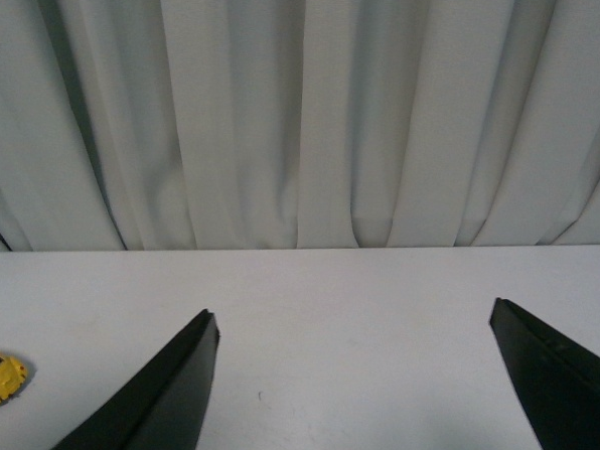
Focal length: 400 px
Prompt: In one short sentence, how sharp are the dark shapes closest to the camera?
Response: The dark shapes closest to the camera are blurred and out of focus.

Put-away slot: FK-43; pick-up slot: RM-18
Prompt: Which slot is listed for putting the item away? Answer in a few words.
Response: Slot FK-43

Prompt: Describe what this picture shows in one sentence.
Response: A pale, mostly bare table surface stands in front of a light grey curtain, with two dark gripper fingers in the foreground and a small yellow object at the left edge.

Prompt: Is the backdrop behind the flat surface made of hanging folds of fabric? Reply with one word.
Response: Yes

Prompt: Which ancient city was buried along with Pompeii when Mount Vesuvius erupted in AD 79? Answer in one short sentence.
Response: Herculaneum was buried along with Pompeii.

Prompt: Which one is more in the foreground, the white tabletop seen at [103, 294] or the pale grey curtain seen at [314, 108]?
Response: the pale grey curtain

